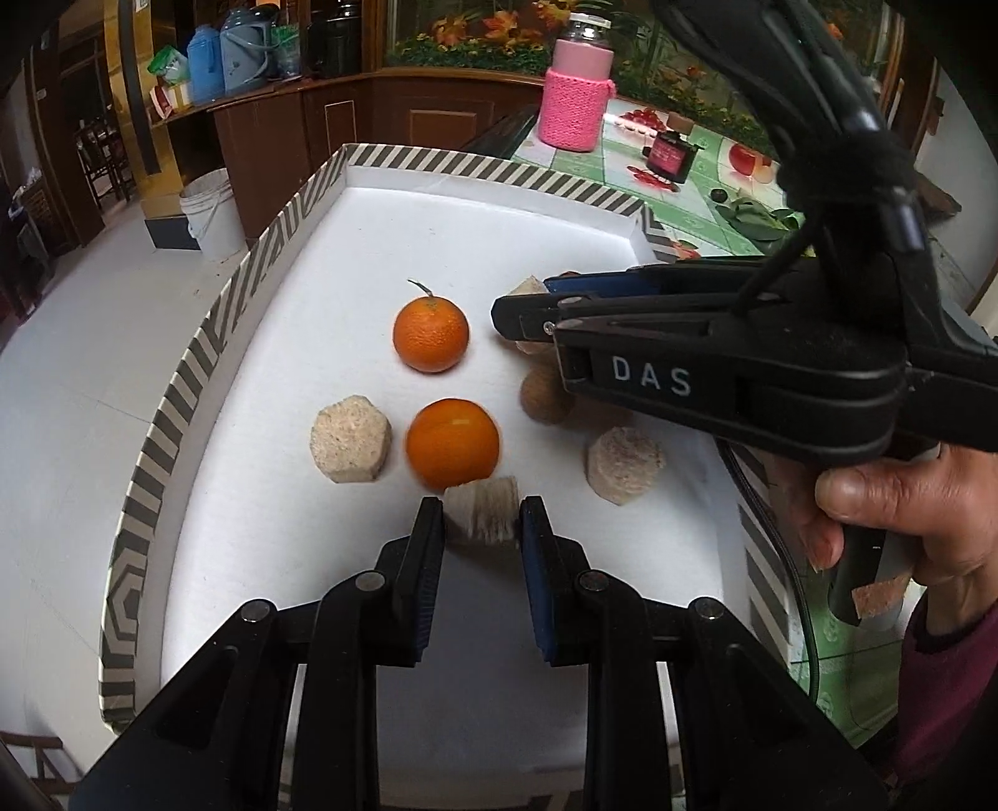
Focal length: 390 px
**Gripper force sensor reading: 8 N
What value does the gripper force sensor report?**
8 N

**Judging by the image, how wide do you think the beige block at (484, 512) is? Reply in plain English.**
My estimate is 2.2 centimeters.

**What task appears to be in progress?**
A gripper appears to be grasping a pale, chunky piece in the tray, while a second gripper reaches for another item.

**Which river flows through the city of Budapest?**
The Danube

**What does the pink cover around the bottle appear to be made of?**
The cover appears to be made of knitted or crocheted yarn.

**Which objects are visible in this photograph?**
The photograph shows orange citrus fruits, pale chunky pieces, a white tray with a striped rim, black grippers, a hand, a pink bottle and a bucket.

